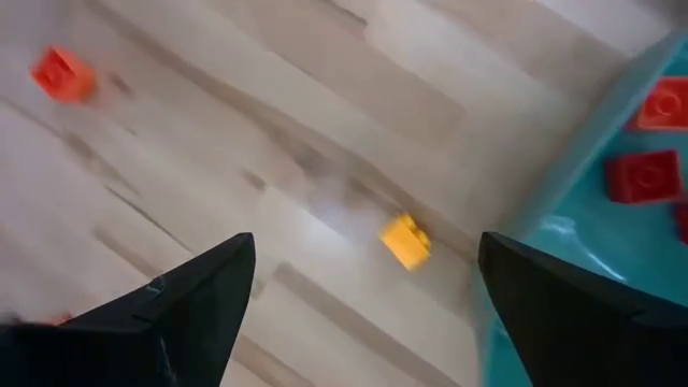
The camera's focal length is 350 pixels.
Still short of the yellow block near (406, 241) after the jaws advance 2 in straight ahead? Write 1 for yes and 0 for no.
1
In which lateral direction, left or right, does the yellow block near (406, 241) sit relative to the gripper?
Right
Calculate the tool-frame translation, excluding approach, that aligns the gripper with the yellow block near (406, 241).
1.3 in right and 2.4 in down
